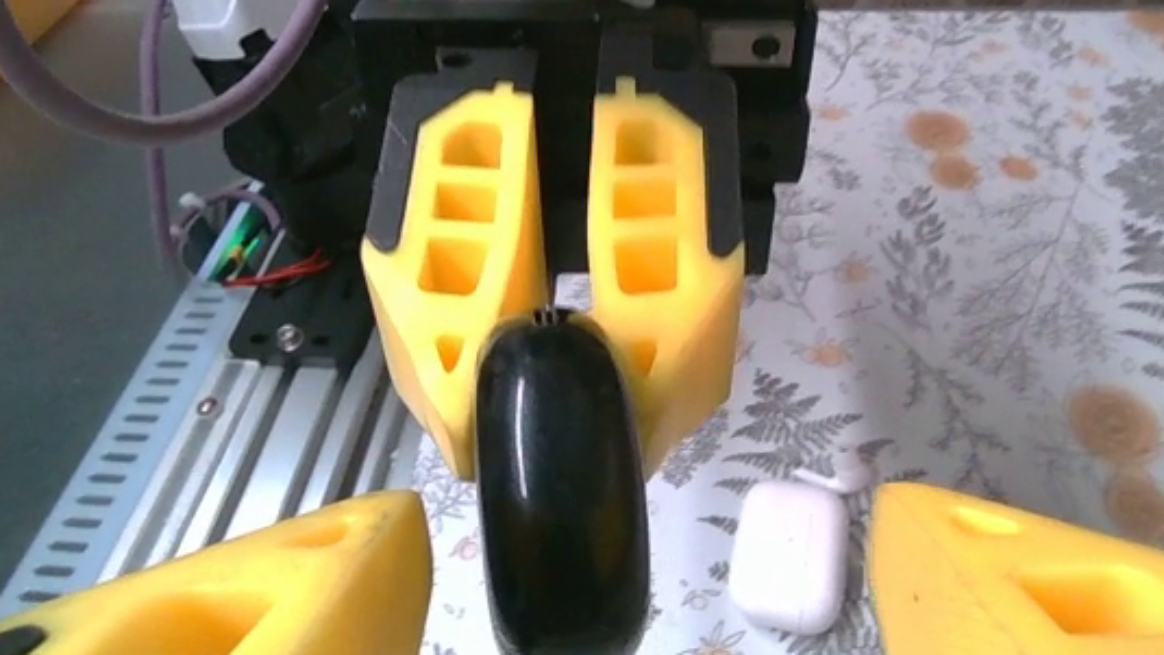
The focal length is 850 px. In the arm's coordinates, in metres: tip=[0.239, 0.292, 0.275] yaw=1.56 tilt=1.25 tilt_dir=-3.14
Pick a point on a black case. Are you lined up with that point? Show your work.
Black case: pixel (562, 521)
Going straight down, the gripper lands at: (652, 564)
Offset right in the image ≈ -0.010 m
Offset up in the image ≈ 0.003 m
Image right, in the arm's axes = (cos(yaw), sin(yaw)) = (cos(1.56), sin(1.56)) = (0.011, 1.000)
Image up, in the arm's axes = (-sin(yaw), cos(yaw)) = (-1.000, 0.011)
Move = offset right * image right + offset up * image up = -0.010 * (0.011, 1.000) + 0.003 * (-1.000, 0.011) = (-0.003, -0.010) m
Goal = tip + move = (0.239, 0.292) + (-0.003, -0.010) = (0.236, 0.282) m
Distance to move = sqrt((-0.003)^2 + (-0.010)^2) = 0.010 m
Lined up (within 0.02 m)? 0.010 < 0.02, so yes
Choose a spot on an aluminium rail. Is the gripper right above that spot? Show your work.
Aluminium rail: pixel (223, 425)
Going straight down, the gripper lands at: (652, 564)
Offset right in the image ≈ -0.217 m
Offset up in the image ≈ 0.187 m
Image right, in the arm's axes = (cos(yaw), sin(yaw)) = (cos(1.56), sin(1.56)) = (0.011, 1.000)
Image up, in the arm's axes = (-sin(yaw), cos(yaw)) = (-1.000, 0.011)
Move = offset right * image right + offset up * image up = -0.217 * (0.011, 1.000) + 0.187 * (-1.000, 0.011) = (-0.189, -0.215) m
Goal = tip + move = (0.239, 0.292) + (-0.189, -0.215) = (0.050, 0.077) m
Distance to move = sqrt((-0.189)^2 + (-0.215)^2) = 0.286 m
Lined up (within 0.02 m)? 0.286 >= 0.02, so no
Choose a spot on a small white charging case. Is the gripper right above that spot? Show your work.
Small white charging case: pixel (797, 555)
Going straight down, the gripper lands at: (652, 564)
Offset right in the image ≈ 0.052 m
Offset up in the image ≈ 0.103 m
Image right, in the arm's axes = (cos(yaw), sin(yaw)) = (cos(1.56), sin(1.56)) = (0.011, 1.000)
Image up, in the arm's axes = (-sin(yaw), cos(yaw)) = (-1.000, 0.011)
Move = offset right * image right + offset up * image up = 0.052 * (0.011, 1.000) + 0.103 * (-1.000, 0.011) = (-0.102, 0.053) m
Goal = tip + move = (0.239, 0.292) + (-0.102, 0.053) = (0.137, 0.345) m
Distance to move = sqrt((-0.102)^2 + 0.053^2) = 0.115 m
Lined up (within 0.02 m)? 0.115 >= 0.02, so no
